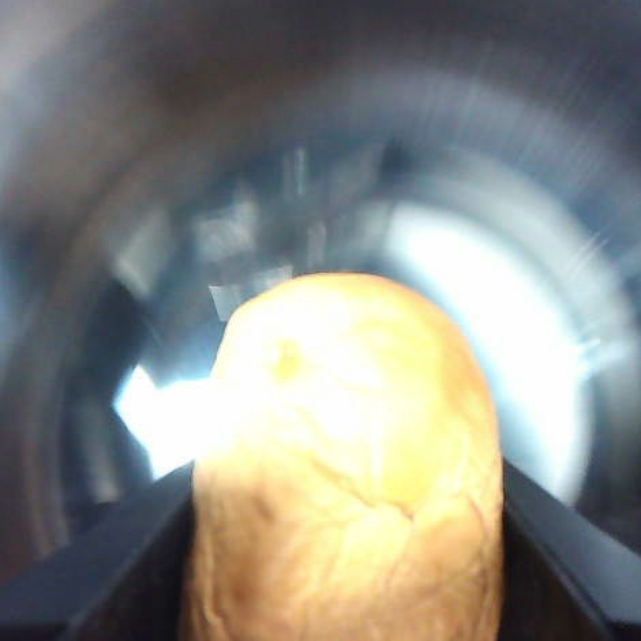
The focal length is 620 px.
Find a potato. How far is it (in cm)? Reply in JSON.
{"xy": [348, 464], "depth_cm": 7.9}
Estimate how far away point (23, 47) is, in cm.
11.9
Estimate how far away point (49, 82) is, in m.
0.13
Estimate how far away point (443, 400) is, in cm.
8.5
